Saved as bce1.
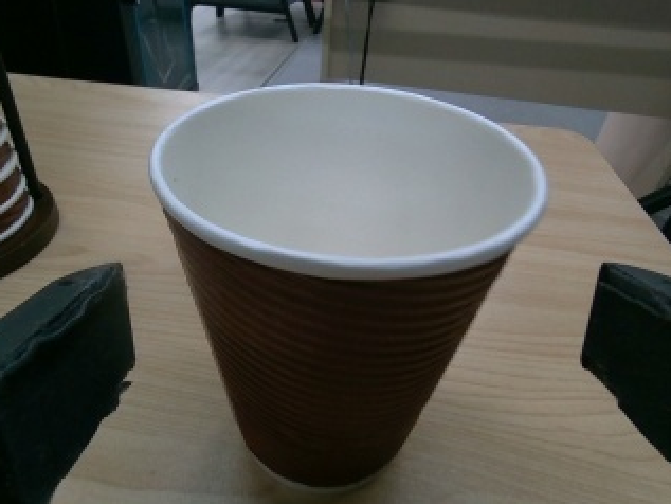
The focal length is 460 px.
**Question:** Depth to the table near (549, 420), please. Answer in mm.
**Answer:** 179 millimetres.

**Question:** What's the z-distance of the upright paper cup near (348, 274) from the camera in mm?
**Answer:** 74 millimetres.

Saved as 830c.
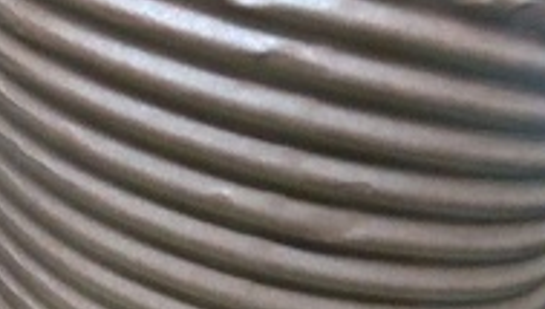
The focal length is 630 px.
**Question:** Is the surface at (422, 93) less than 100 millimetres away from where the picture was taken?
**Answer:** Yes.

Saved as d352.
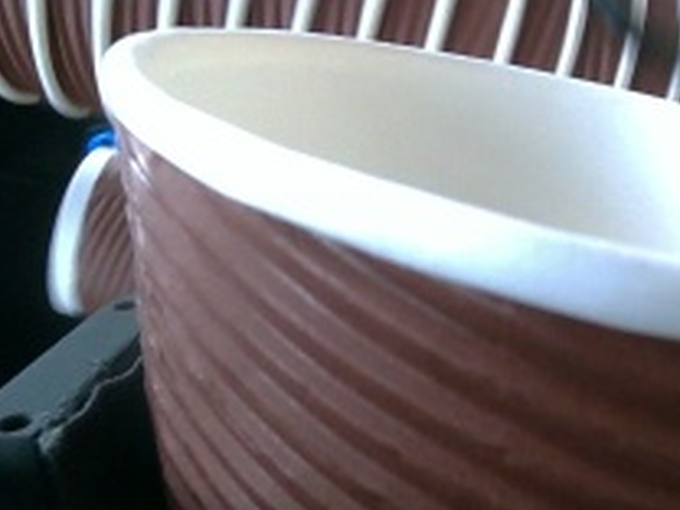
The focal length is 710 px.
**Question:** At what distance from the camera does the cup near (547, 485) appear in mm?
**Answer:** 46 millimetres.

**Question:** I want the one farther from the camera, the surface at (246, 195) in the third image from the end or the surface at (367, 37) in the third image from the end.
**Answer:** The surface at (367, 37) in the third image from the end.

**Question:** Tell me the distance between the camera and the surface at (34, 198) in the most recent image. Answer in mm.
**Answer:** 1375 millimetres.

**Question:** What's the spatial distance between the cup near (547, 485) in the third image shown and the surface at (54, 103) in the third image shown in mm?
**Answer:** 179 millimetres.

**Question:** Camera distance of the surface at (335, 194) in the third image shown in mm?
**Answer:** 45 millimetres.

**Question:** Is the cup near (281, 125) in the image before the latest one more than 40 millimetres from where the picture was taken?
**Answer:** Yes.

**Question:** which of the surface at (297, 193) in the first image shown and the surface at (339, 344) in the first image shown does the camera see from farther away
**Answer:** The surface at (297, 193) in the first image shown.

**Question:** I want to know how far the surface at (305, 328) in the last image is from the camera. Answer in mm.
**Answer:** 50 millimetres.

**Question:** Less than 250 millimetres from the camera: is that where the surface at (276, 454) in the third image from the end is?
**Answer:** Yes.

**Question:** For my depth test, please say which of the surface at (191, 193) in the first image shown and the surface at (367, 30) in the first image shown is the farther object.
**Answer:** The surface at (367, 30) in the first image shown.

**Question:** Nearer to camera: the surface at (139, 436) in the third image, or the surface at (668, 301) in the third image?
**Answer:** The surface at (668, 301) in the third image.

